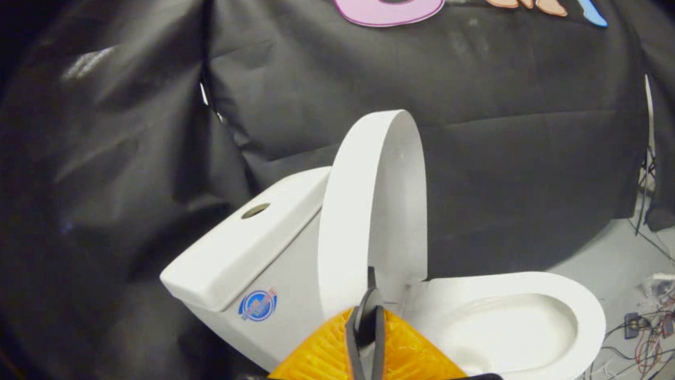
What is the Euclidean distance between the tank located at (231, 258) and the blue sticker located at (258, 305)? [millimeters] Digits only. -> 62
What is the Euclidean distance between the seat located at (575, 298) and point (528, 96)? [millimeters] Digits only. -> 555
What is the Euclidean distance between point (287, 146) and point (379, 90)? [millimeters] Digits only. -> 262
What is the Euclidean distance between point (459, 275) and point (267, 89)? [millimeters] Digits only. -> 815
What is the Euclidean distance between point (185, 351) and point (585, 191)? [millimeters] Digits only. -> 1119
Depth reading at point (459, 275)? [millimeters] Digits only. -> 721
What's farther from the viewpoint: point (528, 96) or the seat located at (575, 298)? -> point (528, 96)
